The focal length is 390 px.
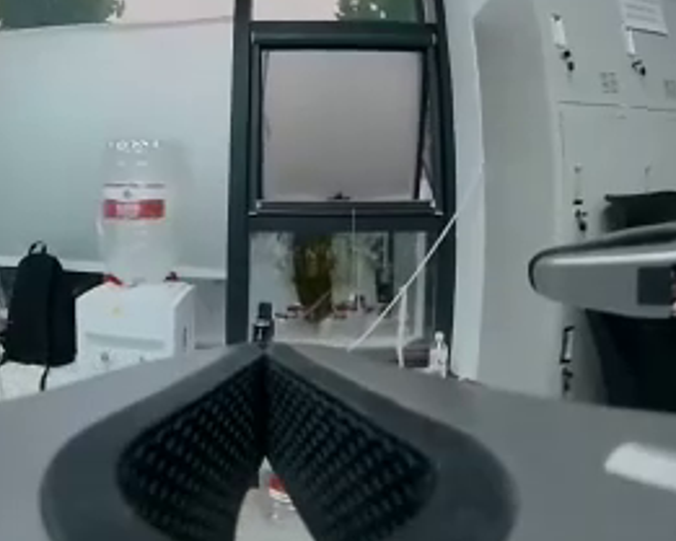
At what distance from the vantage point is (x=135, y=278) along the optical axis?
108.6 centimetres

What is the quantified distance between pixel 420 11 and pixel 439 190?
3.045 ft

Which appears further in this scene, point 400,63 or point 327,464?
point 400,63

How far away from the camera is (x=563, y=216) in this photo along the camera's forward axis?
1.078 metres

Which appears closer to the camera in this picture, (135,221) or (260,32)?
(135,221)

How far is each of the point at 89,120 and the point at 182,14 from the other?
0.714 metres

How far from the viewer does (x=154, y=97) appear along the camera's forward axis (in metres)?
1.557

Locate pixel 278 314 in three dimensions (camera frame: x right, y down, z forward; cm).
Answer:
(-28.4, 21.9, 193.0)

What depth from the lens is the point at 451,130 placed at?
167.4 centimetres

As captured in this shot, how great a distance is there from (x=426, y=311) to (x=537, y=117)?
1173 millimetres

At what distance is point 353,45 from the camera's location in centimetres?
159.0

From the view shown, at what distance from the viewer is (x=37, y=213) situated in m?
1.596

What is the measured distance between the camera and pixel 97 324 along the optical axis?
3.384 ft

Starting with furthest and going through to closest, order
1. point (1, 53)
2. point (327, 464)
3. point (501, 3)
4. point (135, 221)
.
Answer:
1. point (1, 53)
2. point (501, 3)
3. point (135, 221)
4. point (327, 464)

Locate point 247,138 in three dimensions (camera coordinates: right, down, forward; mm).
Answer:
(-380, -552, 1555)

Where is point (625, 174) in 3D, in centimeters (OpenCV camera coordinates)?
(90.1, -24.1, 109.3)

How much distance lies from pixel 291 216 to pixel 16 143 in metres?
1.479

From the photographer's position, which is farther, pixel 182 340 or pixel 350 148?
pixel 350 148

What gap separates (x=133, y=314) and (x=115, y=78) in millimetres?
1238

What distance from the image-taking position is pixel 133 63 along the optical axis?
151.0 centimetres

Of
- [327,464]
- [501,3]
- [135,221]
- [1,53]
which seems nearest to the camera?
[327,464]

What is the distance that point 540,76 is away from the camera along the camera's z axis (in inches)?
40.78

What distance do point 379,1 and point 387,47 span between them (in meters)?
0.303
